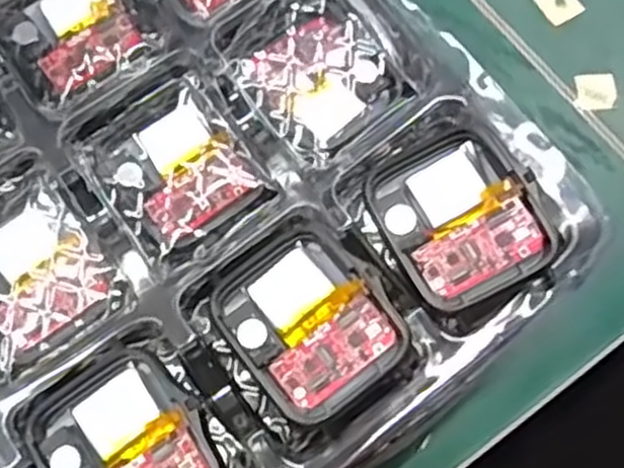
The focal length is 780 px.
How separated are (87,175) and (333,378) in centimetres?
8.5

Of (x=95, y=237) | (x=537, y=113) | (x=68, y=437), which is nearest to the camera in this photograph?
(x=68, y=437)

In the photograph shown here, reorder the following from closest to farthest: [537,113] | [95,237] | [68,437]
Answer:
[68,437] < [95,237] < [537,113]

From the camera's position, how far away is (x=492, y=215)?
19.9 centimetres

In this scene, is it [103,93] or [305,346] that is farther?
[103,93]

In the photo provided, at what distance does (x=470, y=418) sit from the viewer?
0.292 metres

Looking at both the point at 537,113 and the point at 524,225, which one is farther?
the point at 537,113

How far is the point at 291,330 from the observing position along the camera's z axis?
0.639 ft

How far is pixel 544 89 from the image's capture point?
12.40 inches

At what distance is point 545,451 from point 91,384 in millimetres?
428

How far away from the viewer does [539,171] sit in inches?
8.25

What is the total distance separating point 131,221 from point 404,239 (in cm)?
7.3

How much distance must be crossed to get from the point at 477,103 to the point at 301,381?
0.287ft

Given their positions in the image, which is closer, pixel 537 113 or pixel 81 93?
pixel 81 93

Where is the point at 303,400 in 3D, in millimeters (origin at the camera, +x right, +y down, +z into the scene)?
(-2, 40, 188)

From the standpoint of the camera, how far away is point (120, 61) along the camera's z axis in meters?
0.218

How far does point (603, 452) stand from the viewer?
53.5cm

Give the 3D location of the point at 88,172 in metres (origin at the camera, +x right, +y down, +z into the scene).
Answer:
(-0.061, -0.017, 0.208)

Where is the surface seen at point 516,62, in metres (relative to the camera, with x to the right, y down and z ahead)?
(0.081, -0.069, 0.319)

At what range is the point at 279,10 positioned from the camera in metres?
0.223

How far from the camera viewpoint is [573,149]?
1.013 feet
